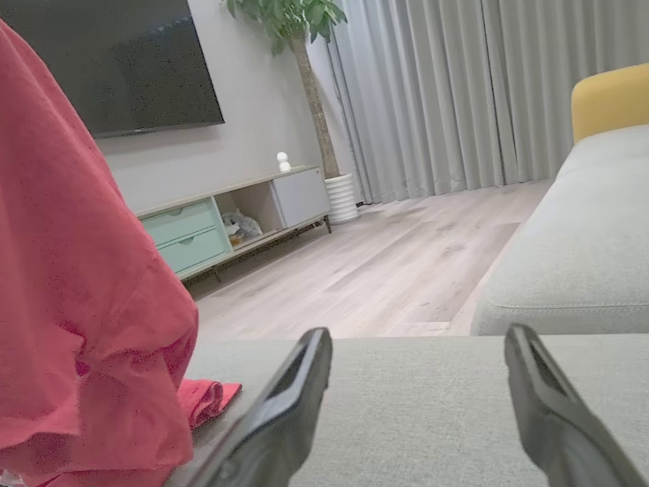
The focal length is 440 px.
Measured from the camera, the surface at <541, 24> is 307.3cm away.
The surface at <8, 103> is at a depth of 27.7cm.
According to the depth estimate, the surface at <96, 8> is 244.2cm from the camera.
